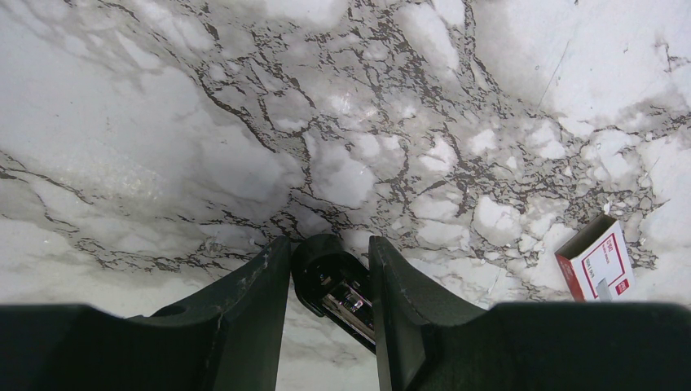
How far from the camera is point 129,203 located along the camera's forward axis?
0.127m

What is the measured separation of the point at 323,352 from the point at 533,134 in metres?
0.155

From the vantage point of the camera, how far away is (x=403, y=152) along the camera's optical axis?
15.6 centimetres

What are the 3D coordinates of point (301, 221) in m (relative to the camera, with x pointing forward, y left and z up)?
(0.152, 0.021, -0.009)

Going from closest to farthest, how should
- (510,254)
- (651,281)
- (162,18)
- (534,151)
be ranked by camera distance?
(162,18)
(534,151)
(510,254)
(651,281)

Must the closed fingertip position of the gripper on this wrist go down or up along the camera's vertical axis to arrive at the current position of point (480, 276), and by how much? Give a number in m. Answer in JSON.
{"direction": "down", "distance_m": 0.025}

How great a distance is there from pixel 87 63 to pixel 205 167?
0.047m

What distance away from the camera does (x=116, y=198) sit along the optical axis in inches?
4.93

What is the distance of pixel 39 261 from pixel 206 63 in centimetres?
9.3

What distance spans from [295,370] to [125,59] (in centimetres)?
15.6

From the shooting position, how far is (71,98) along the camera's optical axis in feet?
0.363

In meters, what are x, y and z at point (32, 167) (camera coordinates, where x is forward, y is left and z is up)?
(0.114, 0.103, 0.010)

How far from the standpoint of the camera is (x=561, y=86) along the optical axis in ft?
0.563

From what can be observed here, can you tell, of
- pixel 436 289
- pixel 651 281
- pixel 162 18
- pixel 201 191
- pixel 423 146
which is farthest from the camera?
pixel 651 281

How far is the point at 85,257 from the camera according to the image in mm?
129

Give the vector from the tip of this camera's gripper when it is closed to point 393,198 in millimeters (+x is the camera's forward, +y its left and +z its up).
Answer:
(14, -28, 19)

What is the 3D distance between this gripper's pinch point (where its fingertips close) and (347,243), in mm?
16

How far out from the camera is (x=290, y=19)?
123 mm

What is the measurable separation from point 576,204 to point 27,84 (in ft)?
0.836

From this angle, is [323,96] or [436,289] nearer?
[436,289]

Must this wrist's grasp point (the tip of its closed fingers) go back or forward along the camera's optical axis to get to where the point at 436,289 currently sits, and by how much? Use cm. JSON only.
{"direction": "back", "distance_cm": 6.0}

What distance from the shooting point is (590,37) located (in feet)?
0.548

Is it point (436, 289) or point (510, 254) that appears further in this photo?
point (510, 254)

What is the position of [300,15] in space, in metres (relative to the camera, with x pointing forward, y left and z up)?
(0.124, 0.017, 0.065)

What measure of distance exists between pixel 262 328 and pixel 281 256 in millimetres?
32

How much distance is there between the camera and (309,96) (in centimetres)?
13.5

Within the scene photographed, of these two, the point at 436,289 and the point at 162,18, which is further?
the point at 162,18
